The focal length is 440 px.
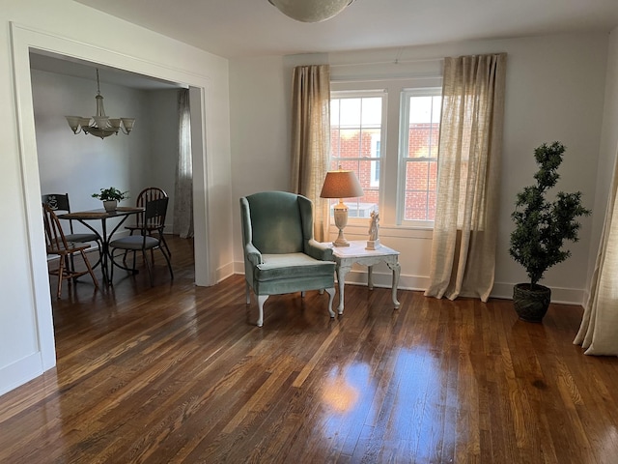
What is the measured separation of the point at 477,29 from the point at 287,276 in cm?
270

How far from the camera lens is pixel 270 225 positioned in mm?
4355

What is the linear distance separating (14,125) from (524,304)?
4025mm

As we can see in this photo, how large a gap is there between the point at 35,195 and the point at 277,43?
8.54 ft

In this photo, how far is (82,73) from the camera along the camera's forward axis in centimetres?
620

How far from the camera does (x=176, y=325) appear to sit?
12.4ft

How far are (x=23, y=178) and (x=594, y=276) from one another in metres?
4.07

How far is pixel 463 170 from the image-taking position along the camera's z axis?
4.40 metres

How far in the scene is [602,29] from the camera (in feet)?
12.6

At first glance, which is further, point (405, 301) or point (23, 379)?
point (405, 301)

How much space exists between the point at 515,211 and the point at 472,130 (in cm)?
88

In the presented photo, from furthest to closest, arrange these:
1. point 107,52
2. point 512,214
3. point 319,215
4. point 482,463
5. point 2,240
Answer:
point 319,215, point 512,214, point 107,52, point 2,240, point 482,463

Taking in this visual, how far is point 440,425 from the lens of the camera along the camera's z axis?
2.34 m

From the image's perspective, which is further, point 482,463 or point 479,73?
point 479,73

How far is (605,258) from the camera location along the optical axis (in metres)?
3.13

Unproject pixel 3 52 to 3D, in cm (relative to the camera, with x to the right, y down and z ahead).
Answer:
(-177, -104, 258)

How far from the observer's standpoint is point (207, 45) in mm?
4398

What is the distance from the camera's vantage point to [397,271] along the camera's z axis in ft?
13.8

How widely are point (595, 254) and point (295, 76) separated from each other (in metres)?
3.41

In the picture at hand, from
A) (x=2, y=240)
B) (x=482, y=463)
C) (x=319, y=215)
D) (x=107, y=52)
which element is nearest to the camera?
(x=482, y=463)

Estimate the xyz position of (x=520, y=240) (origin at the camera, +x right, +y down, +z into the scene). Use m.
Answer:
(1.83, 0.07, 3.83)

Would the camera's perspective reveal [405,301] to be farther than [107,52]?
Yes

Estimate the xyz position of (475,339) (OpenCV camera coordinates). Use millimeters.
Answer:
(1306, 844, 3486)
